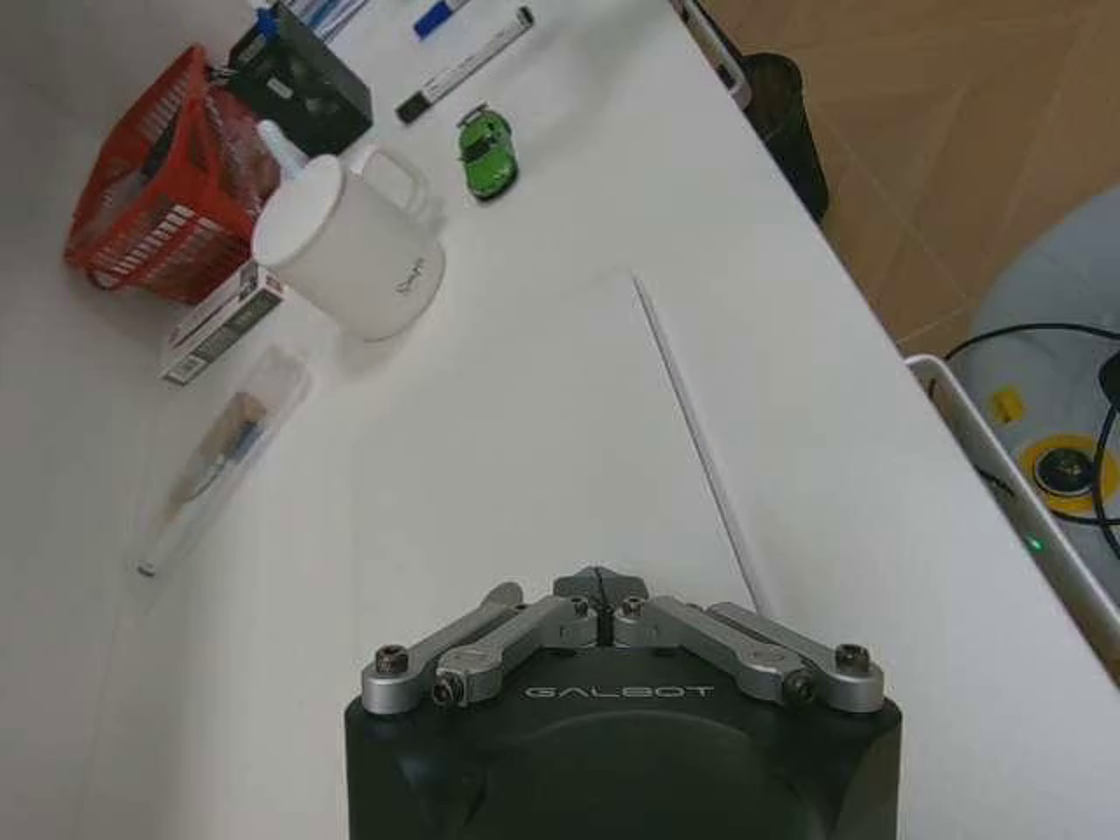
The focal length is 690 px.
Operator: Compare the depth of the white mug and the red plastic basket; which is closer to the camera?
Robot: white mug
